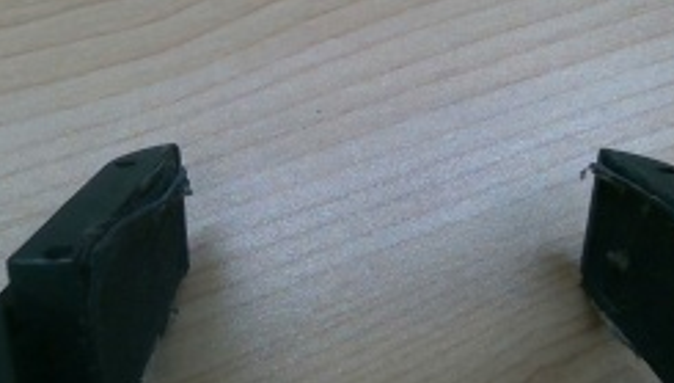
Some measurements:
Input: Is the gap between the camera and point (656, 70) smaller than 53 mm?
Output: No.
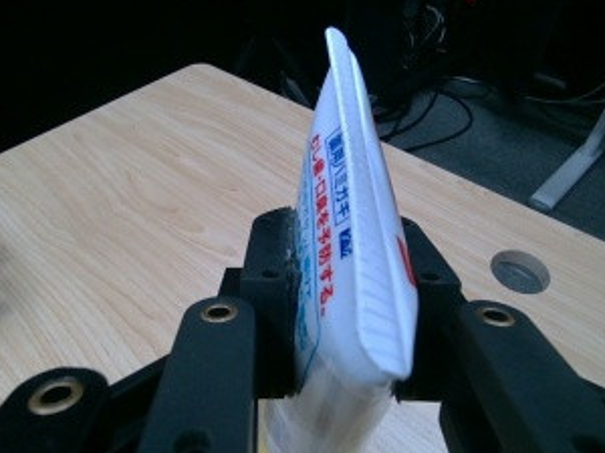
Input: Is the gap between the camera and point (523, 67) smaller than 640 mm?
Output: No.
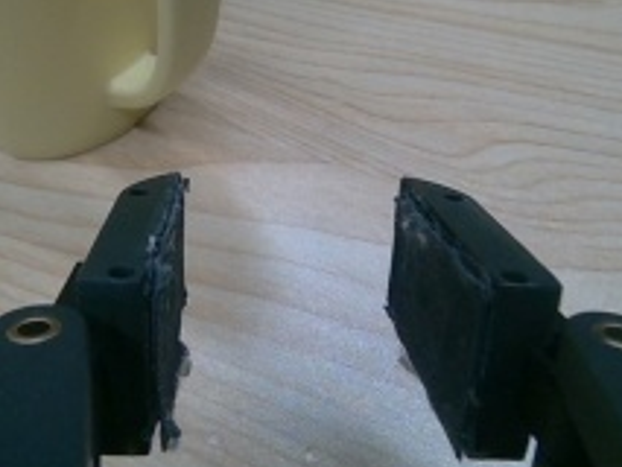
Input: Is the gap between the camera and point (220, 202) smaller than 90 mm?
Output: No.
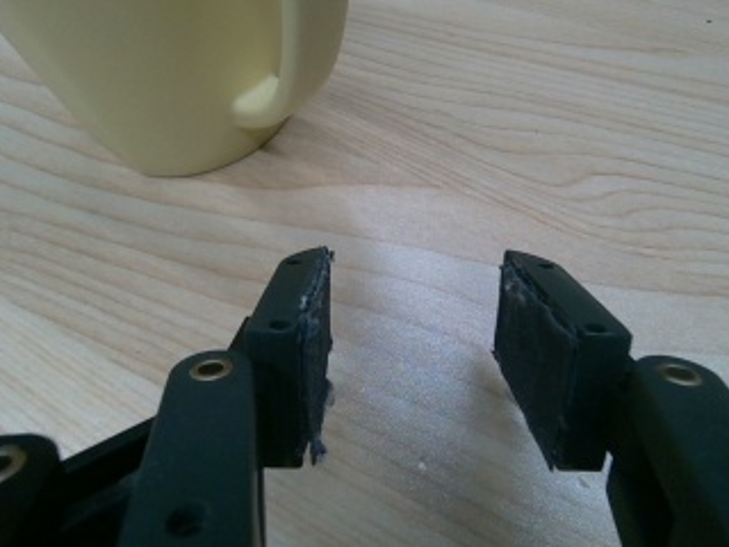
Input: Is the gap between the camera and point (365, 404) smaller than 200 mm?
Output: Yes.
